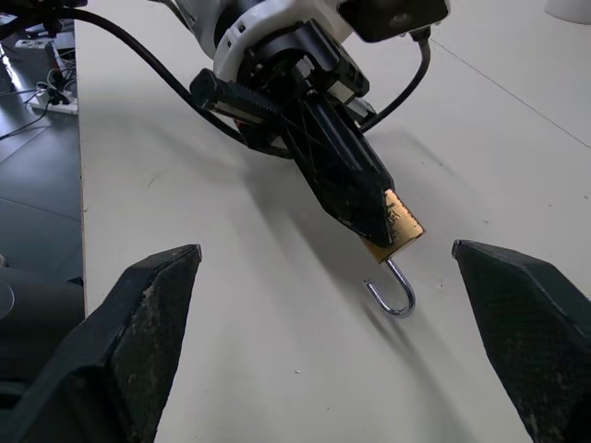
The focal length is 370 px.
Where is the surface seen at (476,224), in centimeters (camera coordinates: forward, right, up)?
(23.4, 12.0, -0.2)

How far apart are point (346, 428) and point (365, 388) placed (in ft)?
0.06

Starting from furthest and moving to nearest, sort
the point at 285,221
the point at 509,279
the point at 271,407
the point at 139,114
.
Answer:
the point at 139,114 → the point at 285,221 → the point at 271,407 → the point at 509,279

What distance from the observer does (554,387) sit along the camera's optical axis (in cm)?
6.4

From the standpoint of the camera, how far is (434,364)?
17.0 cm

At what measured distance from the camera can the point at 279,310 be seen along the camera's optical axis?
0.18 m

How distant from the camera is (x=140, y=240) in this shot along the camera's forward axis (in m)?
0.21

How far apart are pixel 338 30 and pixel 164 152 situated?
0.14 metres

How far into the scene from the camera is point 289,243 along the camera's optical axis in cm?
21.2

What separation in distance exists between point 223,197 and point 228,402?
124mm

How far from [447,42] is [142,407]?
463 millimetres

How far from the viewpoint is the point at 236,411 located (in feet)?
0.49

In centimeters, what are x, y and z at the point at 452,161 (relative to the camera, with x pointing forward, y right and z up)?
(27.7, 12.3, 4.6)

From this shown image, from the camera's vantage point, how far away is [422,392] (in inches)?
6.33

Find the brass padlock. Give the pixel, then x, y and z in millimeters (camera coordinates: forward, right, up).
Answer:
(397, 229), at (147, 43, -3)

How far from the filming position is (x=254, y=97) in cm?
16.0

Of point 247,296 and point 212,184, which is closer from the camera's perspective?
point 247,296

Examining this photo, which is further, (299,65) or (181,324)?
(299,65)

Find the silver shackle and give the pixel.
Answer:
(409,293)
